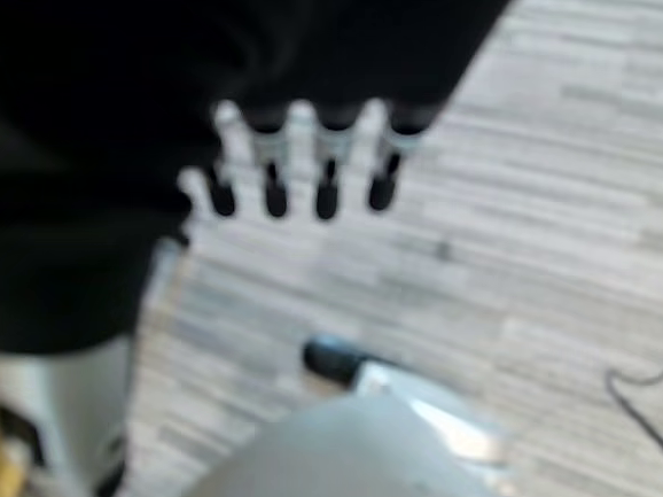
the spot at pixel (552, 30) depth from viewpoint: 789 mm
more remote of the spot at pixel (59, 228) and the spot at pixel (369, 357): the spot at pixel (369, 357)
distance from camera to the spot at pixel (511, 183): 684 mm
